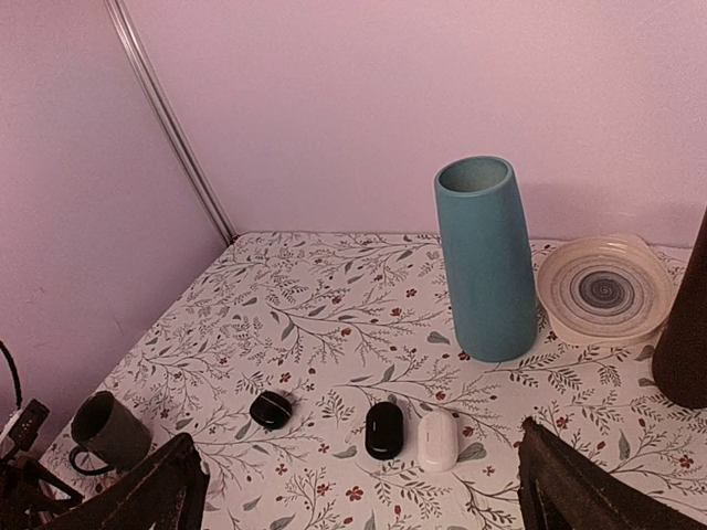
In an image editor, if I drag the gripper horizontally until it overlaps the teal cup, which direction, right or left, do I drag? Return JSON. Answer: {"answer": "right"}
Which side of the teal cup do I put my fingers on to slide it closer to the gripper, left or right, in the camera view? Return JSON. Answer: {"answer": "right"}
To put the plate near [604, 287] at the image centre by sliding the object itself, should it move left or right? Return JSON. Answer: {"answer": "left"}
